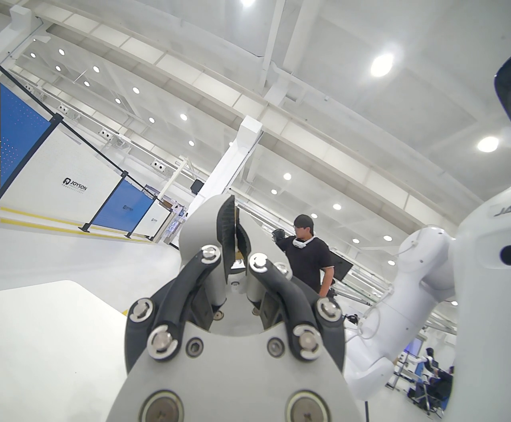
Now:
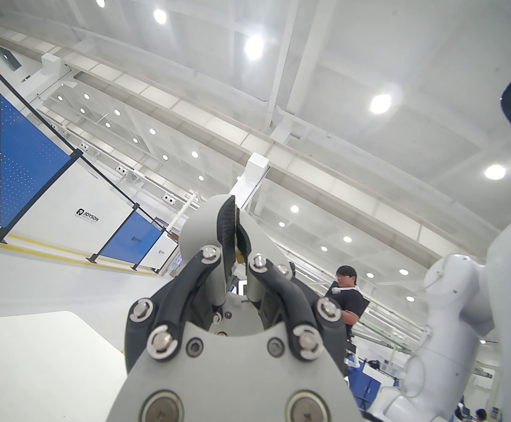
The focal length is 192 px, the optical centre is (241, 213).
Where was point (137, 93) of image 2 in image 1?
[117, 46]
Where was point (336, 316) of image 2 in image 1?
on the gripper
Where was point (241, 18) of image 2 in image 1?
out of view
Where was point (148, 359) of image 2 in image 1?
on the gripper
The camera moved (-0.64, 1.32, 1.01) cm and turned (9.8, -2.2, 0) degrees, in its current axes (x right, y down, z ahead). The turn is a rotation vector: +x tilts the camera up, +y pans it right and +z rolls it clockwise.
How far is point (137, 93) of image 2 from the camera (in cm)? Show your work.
Match in image 1: (117, 46)
Lens distortion: too large to triangulate
Depth by eye ≈ 515.3 cm
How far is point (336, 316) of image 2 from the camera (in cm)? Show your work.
Match in image 1: it moves with the camera, so can't triangulate
Depth by eye ≈ 7.6 cm
